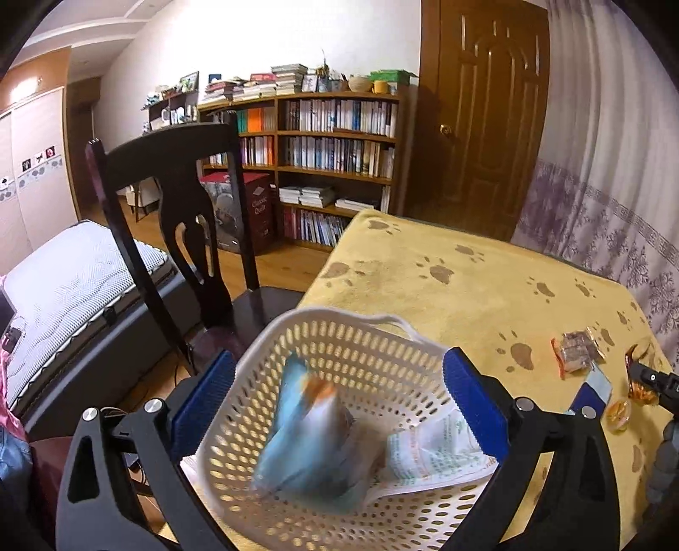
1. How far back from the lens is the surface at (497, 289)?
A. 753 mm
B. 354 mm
B.
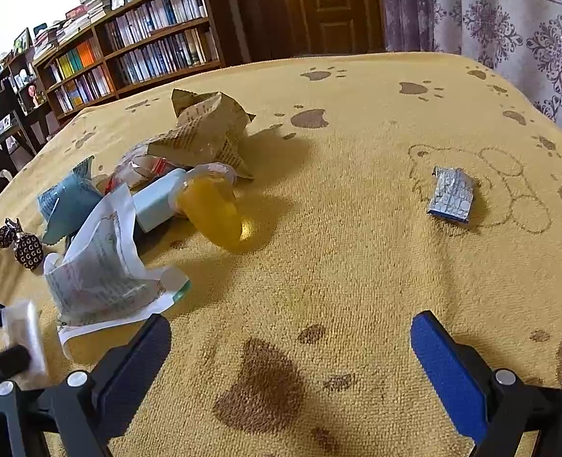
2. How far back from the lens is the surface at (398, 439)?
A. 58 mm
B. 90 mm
B.
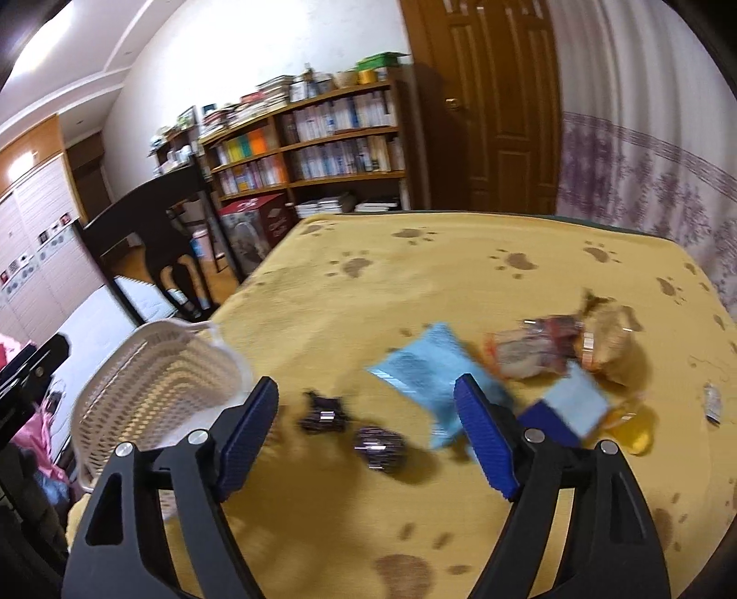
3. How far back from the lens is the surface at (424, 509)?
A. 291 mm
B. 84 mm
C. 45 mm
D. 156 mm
D.
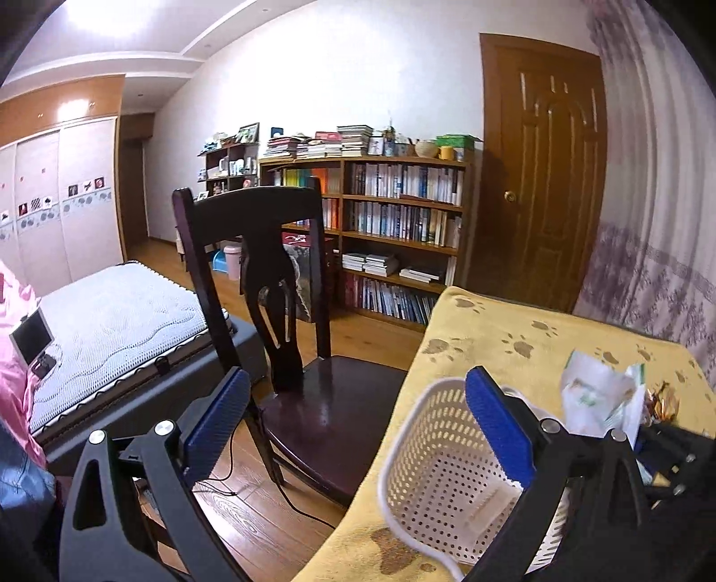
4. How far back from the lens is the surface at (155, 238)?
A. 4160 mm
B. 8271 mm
A.
